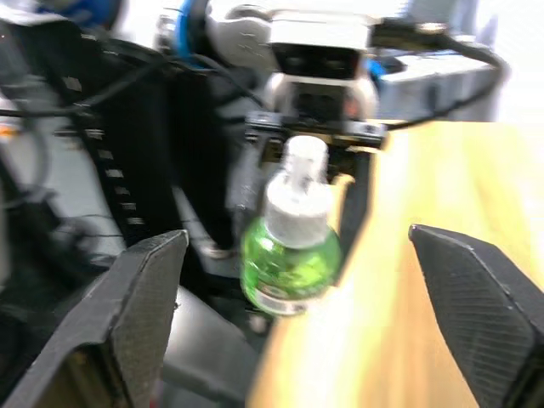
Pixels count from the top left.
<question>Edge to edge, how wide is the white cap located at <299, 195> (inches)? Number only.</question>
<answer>1.0</answer>
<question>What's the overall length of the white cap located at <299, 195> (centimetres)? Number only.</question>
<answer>4.4</answer>
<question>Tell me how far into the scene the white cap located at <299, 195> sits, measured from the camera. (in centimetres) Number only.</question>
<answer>12.4</answer>
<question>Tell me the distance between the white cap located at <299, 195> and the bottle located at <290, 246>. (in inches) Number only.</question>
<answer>0.9</answer>
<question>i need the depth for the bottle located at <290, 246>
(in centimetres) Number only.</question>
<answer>13.3</answer>
